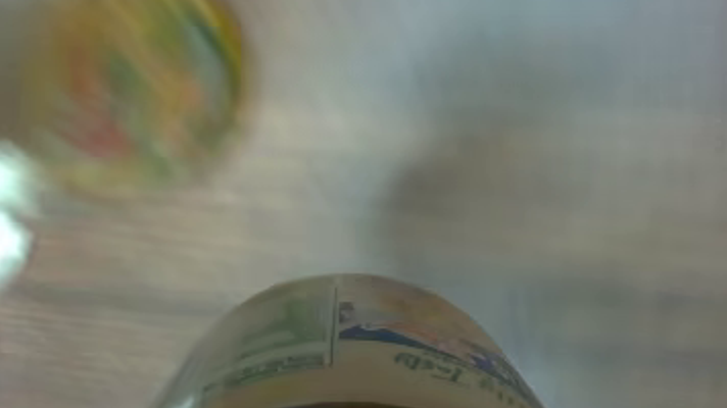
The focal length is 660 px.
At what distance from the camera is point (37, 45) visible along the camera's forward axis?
0.256 metres

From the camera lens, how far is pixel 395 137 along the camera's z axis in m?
0.238

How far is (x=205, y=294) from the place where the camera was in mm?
262

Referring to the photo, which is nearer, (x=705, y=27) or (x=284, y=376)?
(x=284, y=376)

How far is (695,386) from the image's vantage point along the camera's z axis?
0.233 metres

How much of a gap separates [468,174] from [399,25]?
0.184ft

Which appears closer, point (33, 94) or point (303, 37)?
point (303, 37)

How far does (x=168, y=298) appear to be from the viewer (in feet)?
0.870

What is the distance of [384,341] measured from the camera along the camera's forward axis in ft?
0.282

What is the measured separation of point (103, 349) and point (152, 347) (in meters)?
0.023

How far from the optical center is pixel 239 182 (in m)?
0.251

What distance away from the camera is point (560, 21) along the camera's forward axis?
0.727ft

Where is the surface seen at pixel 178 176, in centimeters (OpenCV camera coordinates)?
(-7.1, -1.0, 25.5)

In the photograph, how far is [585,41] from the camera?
221 mm

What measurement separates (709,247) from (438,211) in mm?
94

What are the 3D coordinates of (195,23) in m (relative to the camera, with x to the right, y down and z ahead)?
(-0.060, -0.064, 0.244)

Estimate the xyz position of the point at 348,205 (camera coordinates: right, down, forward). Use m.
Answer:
(-0.006, 0.001, 0.245)

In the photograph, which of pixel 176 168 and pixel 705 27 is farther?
pixel 176 168

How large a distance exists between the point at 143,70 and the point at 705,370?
23.2 cm

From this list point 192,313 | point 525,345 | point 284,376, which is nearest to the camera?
point 284,376

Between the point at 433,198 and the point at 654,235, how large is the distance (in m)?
0.077

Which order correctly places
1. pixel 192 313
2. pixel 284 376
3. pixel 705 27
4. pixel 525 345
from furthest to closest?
pixel 192 313, pixel 525 345, pixel 705 27, pixel 284 376

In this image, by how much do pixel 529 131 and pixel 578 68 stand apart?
1.00 inches
